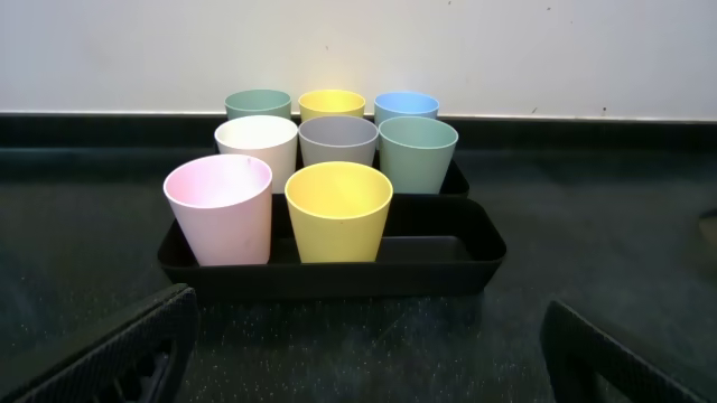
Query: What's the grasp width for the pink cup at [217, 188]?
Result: Roughly 0.066 m
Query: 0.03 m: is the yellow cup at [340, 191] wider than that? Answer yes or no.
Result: Yes
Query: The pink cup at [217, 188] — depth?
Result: Roughly 0.292 m
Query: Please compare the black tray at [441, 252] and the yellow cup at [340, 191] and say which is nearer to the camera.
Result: The yellow cup
